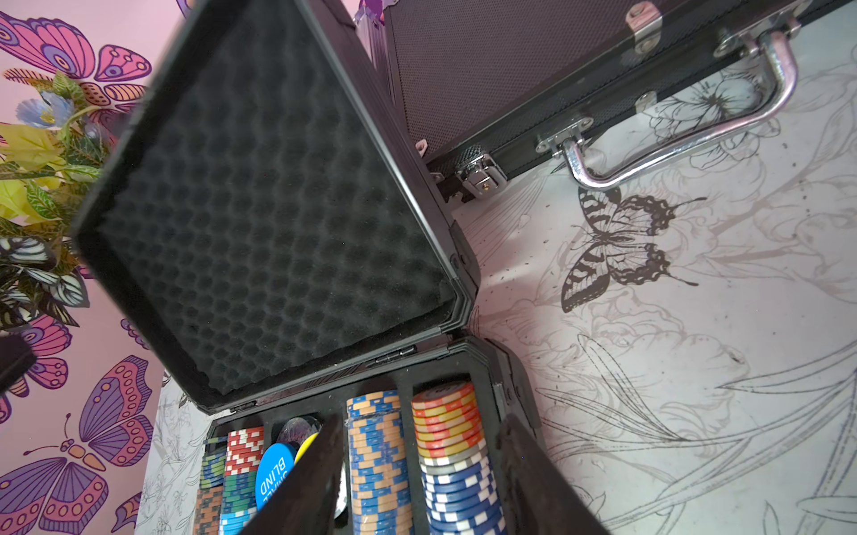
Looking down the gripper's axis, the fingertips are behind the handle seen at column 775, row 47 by 0.112 metres.
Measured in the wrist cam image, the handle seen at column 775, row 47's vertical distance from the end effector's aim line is 0.110 metres up.
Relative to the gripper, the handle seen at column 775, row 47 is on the right.
